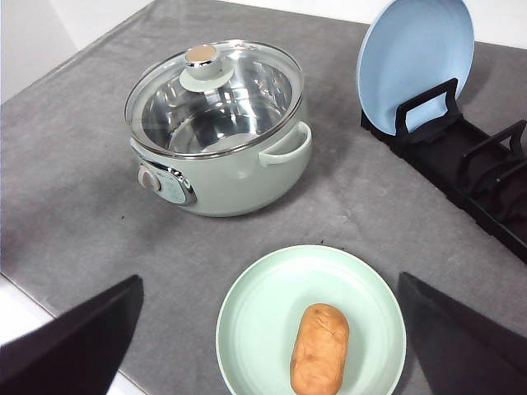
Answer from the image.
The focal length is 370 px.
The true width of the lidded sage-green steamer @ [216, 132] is 8.4 inches.
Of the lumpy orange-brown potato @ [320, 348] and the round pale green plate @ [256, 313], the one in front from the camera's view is the lumpy orange-brown potato.
